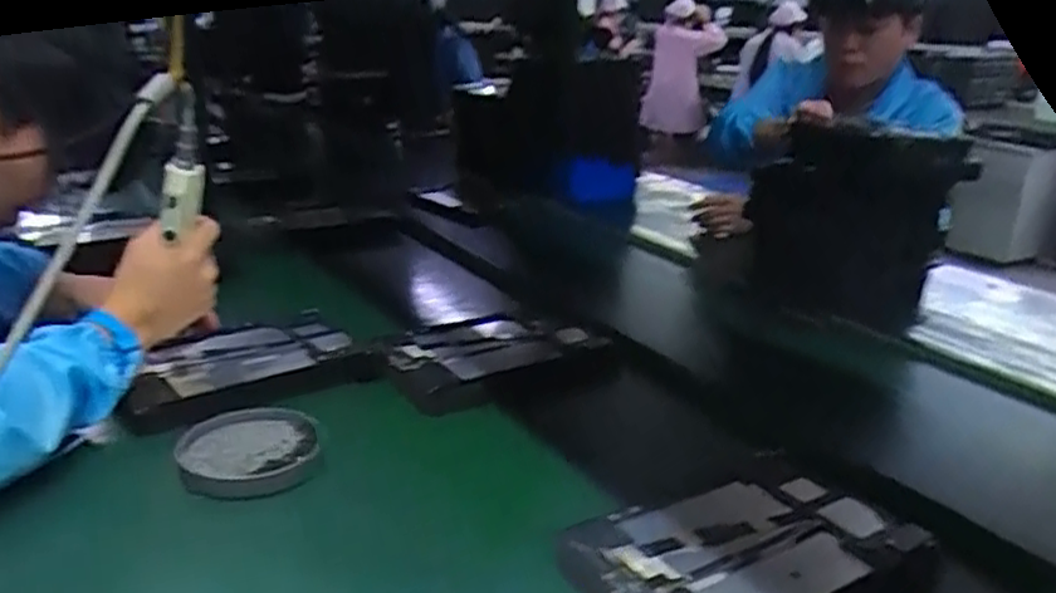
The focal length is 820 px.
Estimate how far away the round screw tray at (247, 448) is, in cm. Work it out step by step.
Edge pixels: (176, 464), (320, 444)
Actual size ≈ 12.6 cm
Size in the image = sqrt((320 - 176)^2 + (464 - 444)^2) = 145 px
Depth = focal length * actual size / size in the image = 820 * 12.6 / 145 = 71.3 cm
